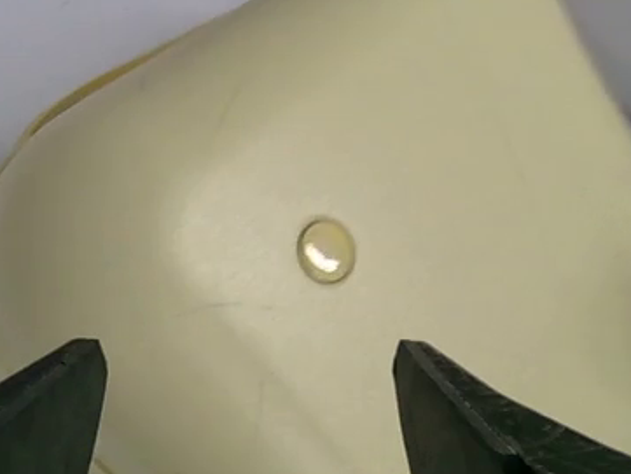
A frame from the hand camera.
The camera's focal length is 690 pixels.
Query: How far from the camera would you say the spot at pixel (133, 457) is?
Result: 26.0 cm from the camera.
Query: How far from the camera would you say the shell seen at (444, 112) is?
Result: 35.0 cm from the camera.
Query: How far from the camera would you say the spot at pixel (490, 44) is?
Result: 38.4 cm from the camera.
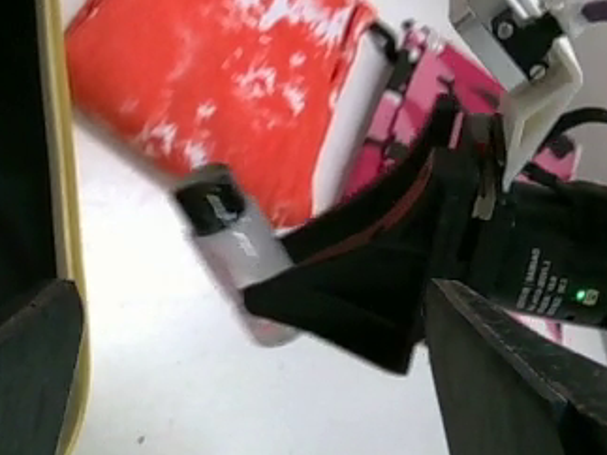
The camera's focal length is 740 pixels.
Query: How far from the camera would you say the spot at pixel (117, 164) is?
Result: 55.2 cm from the camera.
Query: How far from the camera would you say the spot at pixel (606, 405) is?
Result: 8.4 cm from the camera.
Query: How far from the camera would you say the spot at pixel (226, 350) is?
Result: 56.1 cm from the camera.
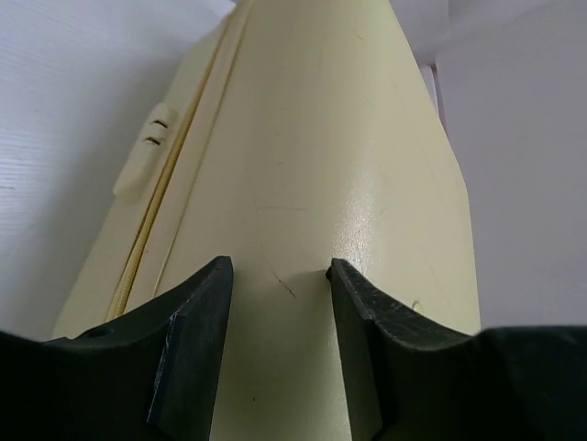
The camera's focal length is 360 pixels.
Query: How far from the camera would you say the spot at pixel (80, 84) is?
Result: 29.6 cm from the camera.
Query: How far from the camera would you say the spot at pixel (98, 158) is?
Result: 30.0 cm from the camera.
Query: How far from the camera would you say the spot at pixel (356, 255) is?
Result: 17.0 cm from the camera.
